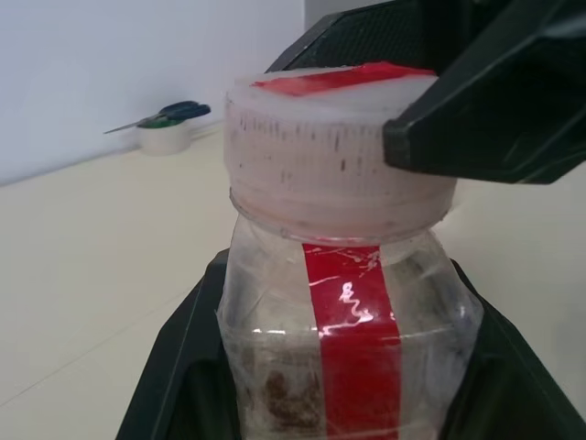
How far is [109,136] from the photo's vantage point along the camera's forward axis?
59.6 centimetres

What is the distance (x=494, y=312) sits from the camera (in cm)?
6.8

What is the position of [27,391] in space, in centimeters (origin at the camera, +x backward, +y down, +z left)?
(-23.0, 10.8, 17.1)

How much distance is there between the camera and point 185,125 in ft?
1.991

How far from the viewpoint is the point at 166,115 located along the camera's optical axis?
2.010ft

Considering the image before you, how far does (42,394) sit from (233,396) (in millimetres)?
240

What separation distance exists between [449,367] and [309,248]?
0.098 feet

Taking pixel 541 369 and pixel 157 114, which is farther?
pixel 157 114

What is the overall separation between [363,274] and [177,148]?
59.5 cm

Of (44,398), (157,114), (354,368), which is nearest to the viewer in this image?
(354,368)

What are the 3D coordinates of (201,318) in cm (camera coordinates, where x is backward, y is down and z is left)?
(-6.3, 1.7, 1.6)

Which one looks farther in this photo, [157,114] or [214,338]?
[157,114]

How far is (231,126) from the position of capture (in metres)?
0.061

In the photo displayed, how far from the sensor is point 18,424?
21.3cm

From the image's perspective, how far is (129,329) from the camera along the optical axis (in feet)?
0.892

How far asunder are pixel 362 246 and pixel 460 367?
26 millimetres

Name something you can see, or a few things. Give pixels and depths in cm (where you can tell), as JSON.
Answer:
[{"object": "tape roll", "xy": [166, 137], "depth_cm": 58.5}, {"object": "bottle", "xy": [352, 348]}, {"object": "pale cap", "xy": [339, 151]}, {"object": "cream table", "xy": [83, 258]}]

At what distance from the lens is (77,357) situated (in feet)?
0.826
